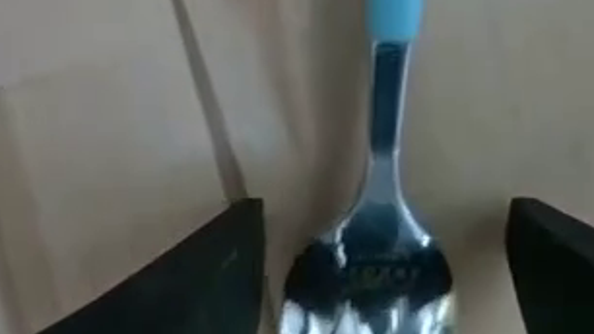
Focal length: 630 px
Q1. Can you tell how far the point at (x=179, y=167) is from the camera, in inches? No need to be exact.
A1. That's 4in.

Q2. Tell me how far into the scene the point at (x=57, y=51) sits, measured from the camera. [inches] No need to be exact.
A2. It's about 4in away.

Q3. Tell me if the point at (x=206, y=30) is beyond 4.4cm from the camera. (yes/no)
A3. yes

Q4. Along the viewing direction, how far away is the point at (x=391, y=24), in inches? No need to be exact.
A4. Depth: 4in.

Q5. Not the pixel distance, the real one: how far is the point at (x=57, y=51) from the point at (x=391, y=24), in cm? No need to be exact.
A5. approx 6cm

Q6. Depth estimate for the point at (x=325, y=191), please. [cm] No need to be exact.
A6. Looks like 11cm.

